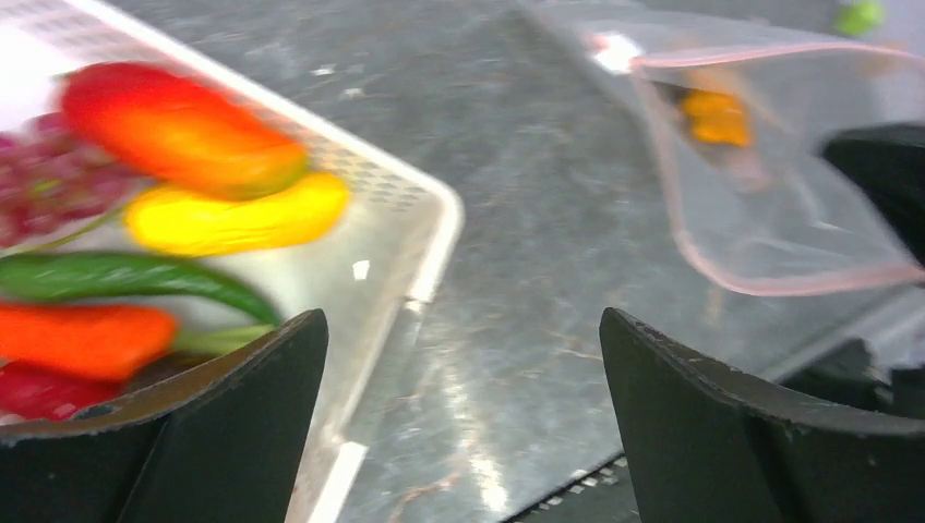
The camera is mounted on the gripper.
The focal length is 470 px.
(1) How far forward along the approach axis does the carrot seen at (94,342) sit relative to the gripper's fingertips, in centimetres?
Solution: Around 4.1 cm forward.
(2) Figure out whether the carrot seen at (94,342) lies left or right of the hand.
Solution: Left, as far as I can tell.
